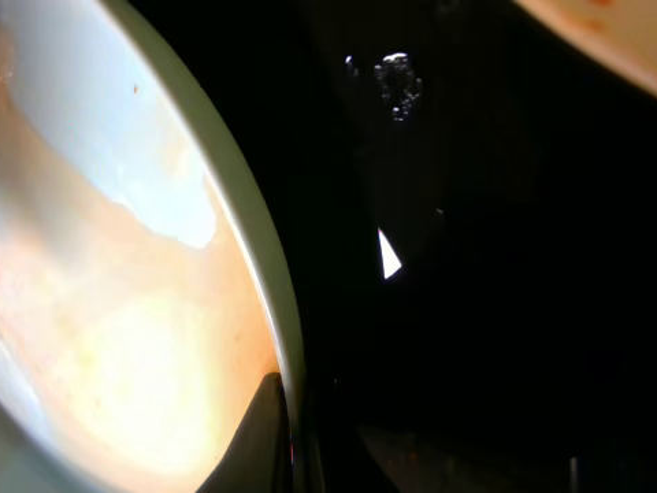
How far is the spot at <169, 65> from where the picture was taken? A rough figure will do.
It's 3 in away.
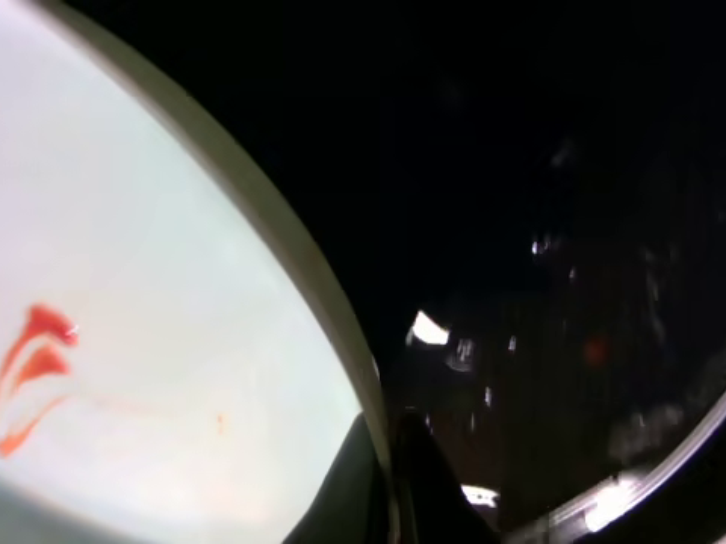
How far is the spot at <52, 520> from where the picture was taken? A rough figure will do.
It's 6 in away.
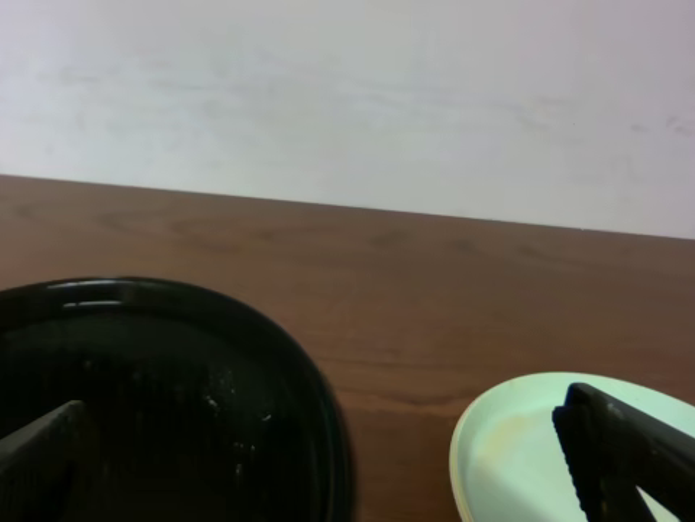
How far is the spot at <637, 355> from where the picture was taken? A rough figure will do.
It's 16 in away.
